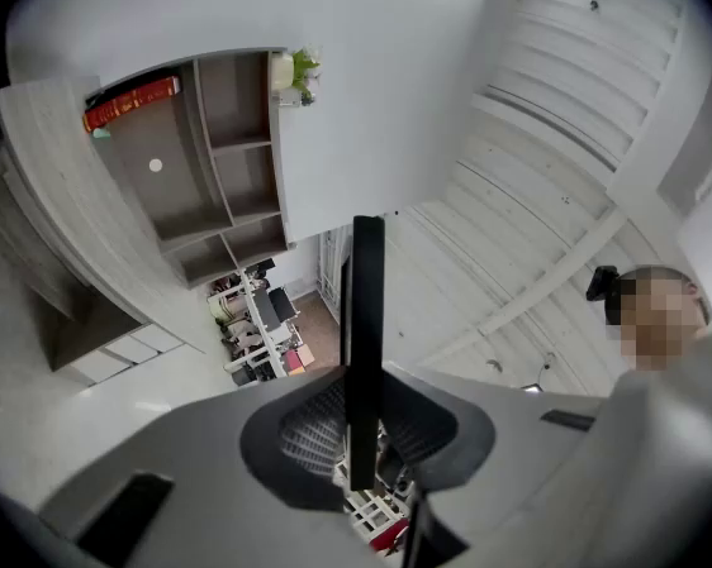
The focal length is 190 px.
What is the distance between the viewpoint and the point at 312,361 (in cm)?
519.6

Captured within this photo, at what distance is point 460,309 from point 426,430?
243.5 centimetres

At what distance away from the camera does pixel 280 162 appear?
0.654 m

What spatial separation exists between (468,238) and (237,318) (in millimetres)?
3578

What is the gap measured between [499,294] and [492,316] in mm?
266

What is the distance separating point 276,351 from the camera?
8.371 feet

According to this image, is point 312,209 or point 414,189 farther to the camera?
point 414,189

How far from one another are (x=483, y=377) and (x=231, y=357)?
12.260 ft

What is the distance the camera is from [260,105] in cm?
45.2

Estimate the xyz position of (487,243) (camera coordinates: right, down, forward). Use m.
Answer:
(1.225, -0.363, 1.563)

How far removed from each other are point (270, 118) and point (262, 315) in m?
2.637

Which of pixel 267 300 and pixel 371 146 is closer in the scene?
pixel 371 146

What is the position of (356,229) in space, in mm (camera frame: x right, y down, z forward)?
(0, -30, 102)

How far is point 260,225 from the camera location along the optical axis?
893mm

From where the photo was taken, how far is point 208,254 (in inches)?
31.76

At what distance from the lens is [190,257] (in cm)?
74.9

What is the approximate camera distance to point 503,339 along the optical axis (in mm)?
1762

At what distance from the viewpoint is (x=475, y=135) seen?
1155 mm

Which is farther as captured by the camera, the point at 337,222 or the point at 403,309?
the point at 403,309

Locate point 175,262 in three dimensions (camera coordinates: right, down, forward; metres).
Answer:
(-0.859, -0.090, 0.694)

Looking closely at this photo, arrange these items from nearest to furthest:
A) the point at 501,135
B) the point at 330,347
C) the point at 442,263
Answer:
the point at 501,135
the point at 442,263
the point at 330,347

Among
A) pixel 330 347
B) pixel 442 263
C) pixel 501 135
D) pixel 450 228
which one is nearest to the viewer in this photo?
pixel 501 135

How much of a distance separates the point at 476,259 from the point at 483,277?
19.4 centimetres
